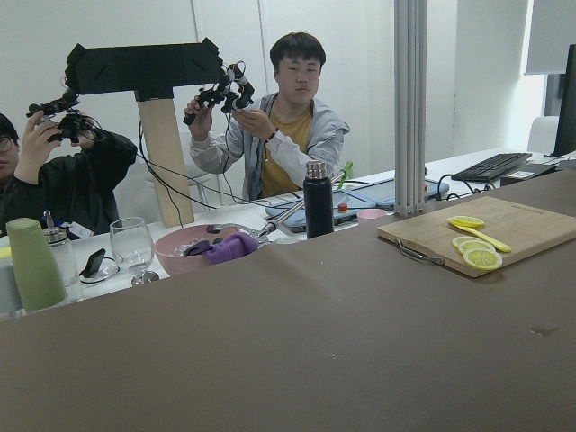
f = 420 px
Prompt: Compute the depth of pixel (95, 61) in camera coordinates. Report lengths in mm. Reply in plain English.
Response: It's roughly 1138mm from the lens.

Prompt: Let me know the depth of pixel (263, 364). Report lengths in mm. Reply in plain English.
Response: About 504mm from the camera.

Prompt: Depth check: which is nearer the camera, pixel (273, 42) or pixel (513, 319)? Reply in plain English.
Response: Pixel (513, 319) is in front.

